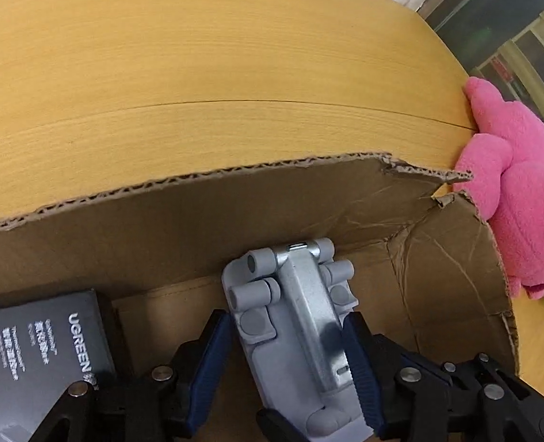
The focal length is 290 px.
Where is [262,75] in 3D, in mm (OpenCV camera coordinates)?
(-9, -121, 223)

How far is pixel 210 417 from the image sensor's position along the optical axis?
119mm

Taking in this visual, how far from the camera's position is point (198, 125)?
7.21 inches

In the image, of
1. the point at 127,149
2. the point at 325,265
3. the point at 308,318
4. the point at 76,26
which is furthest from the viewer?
the point at 76,26

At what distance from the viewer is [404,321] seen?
0.18 meters

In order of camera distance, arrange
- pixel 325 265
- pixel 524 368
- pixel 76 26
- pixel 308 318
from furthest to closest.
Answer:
pixel 524 368 → pixel 76 26 → pixel 325 265 → pixel 308 318

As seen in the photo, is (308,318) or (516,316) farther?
(516,316)

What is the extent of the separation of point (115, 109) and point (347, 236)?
0.560 feet

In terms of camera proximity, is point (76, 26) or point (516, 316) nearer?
point (76, 26)

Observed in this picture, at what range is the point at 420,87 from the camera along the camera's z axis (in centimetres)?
32.7

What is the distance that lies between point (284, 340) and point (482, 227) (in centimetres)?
13.0

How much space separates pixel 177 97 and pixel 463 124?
0.38 metres

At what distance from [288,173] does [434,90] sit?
0.38 meters

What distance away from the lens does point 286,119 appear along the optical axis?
21.2cm

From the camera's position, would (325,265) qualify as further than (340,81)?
No

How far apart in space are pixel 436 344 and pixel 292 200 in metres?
0.15

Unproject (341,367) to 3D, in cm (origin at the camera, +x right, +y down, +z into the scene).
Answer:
(2.9, 6.2, 11.2)

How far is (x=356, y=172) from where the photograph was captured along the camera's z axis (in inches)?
4.18

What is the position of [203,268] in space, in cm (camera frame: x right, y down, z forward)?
(-3.3, 2.2, 13.5)

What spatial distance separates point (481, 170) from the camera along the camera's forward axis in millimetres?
235

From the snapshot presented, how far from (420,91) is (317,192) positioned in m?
0.32

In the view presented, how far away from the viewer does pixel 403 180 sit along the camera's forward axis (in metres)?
0.12

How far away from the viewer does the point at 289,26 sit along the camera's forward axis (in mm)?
271
